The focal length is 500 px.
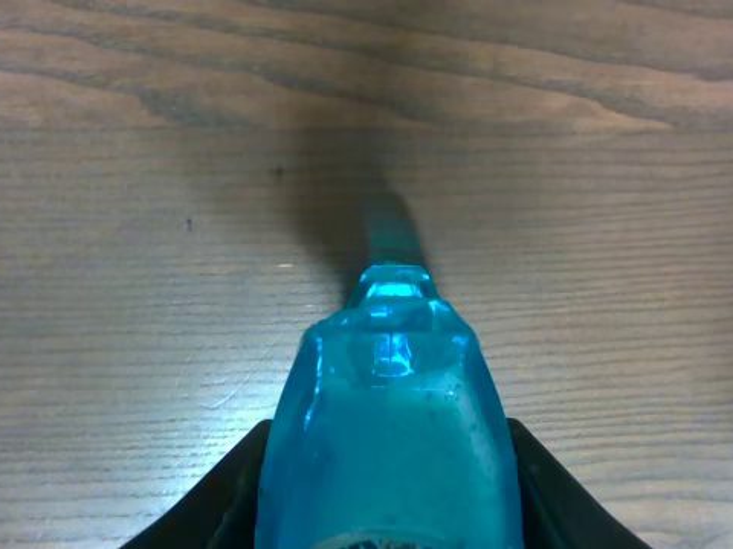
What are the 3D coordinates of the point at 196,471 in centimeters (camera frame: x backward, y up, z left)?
(-19.0, -7.6, 6.5)

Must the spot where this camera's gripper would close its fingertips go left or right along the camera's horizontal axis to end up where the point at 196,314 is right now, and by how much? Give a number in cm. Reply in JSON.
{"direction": "left", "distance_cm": 6.4}

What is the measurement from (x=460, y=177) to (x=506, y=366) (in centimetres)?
7.9

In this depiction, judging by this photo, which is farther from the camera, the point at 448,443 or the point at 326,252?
the point at 326,252

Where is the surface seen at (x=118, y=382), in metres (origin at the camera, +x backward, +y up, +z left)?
(-0.185, -0.040, 0.092)

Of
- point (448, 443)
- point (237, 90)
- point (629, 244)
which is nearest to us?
point (448, 443)

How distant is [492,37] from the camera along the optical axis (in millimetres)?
191

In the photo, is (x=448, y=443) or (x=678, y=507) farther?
(x=678, y=507)

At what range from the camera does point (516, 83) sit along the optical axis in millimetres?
193

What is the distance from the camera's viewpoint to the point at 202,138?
18.2cm

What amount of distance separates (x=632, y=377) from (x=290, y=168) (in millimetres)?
166

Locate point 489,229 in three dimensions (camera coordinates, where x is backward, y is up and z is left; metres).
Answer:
(-0.196, 0.018, -0.049)

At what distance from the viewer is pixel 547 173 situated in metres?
0.197

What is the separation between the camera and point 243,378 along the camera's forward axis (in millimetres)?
190

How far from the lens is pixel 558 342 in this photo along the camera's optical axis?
20.3 centimetres

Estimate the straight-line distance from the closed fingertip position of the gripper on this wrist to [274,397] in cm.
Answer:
10.4

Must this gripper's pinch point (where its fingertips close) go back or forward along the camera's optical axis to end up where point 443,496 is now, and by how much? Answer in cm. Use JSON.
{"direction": "back", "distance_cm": 3.2}

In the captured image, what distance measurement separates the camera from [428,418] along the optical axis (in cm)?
6.8

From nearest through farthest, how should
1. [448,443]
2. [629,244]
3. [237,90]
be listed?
[448,443], [237,90], [629,244]

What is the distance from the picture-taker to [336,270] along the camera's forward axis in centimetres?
19.1

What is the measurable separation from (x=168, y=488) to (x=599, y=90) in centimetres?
23.0

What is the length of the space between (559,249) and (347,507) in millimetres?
165

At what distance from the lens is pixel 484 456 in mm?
70

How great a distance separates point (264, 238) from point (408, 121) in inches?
2.78

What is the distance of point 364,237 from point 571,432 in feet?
0.396

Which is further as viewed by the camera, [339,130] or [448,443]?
[339,130]

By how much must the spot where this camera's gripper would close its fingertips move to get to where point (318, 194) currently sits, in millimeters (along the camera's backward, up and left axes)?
(-93, 64, 19)
